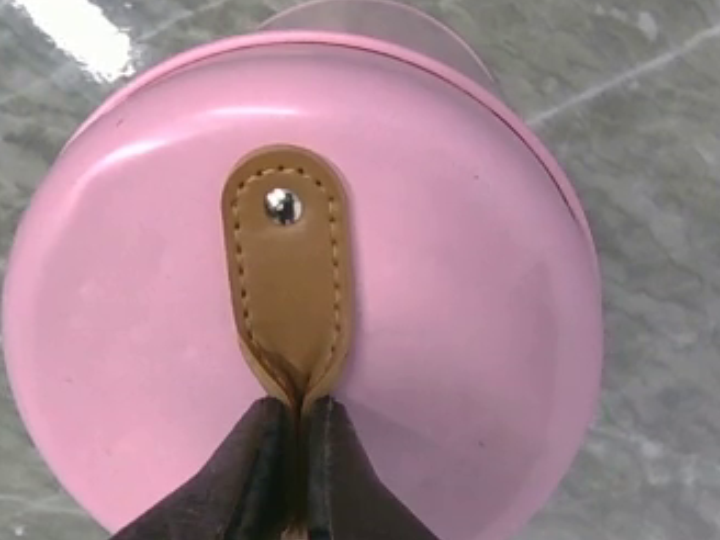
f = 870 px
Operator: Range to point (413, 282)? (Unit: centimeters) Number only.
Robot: 13.8
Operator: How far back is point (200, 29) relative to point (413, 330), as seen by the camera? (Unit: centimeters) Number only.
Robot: 14.4
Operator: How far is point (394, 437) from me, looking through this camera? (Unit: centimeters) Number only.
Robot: 14.7
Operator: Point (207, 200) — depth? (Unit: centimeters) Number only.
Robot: 13.5
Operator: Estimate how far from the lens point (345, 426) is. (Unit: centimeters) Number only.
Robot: 12.7
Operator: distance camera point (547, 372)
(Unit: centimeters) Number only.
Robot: 14.5
